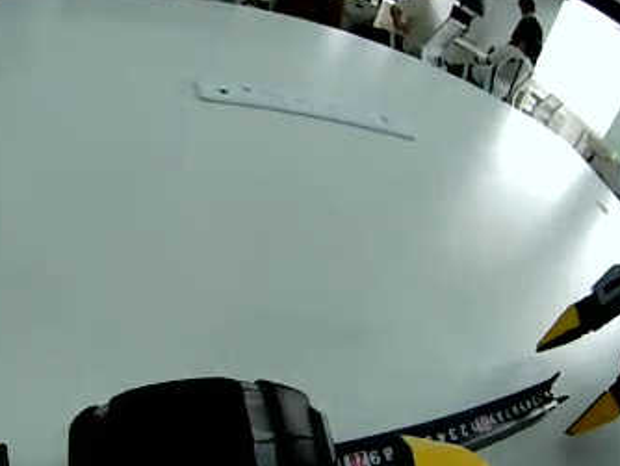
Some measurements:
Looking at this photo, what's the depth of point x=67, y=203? 8.5 in.
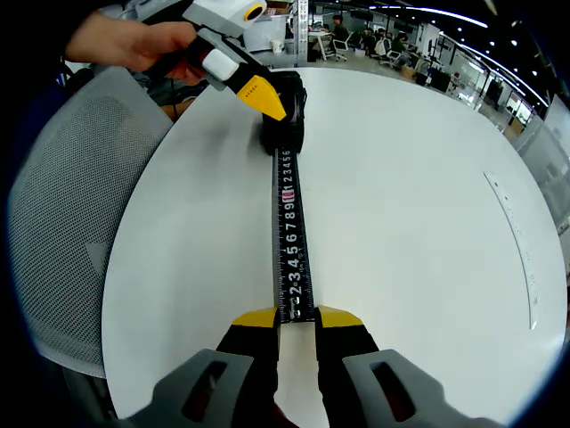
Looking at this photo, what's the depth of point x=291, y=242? 5.5 in.
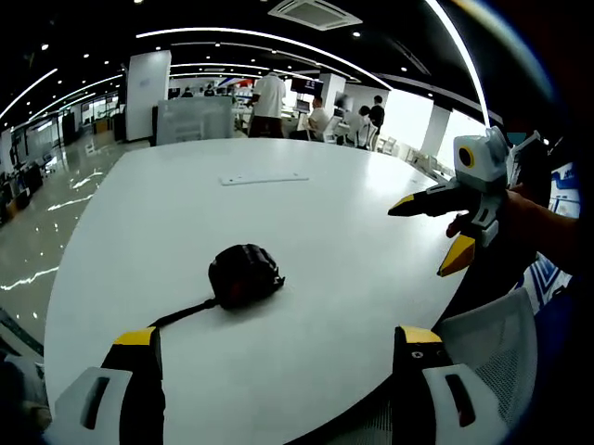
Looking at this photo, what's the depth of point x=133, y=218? 13.5 in.
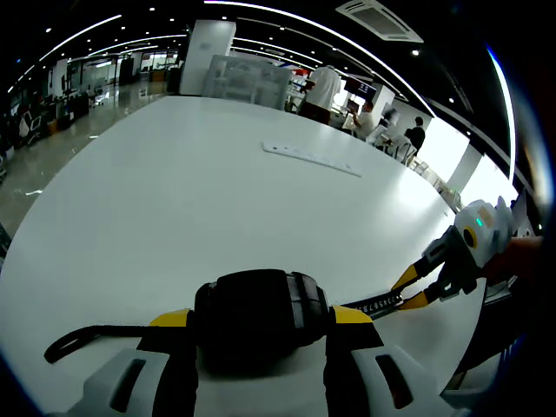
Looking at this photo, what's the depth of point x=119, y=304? 4.4 in.
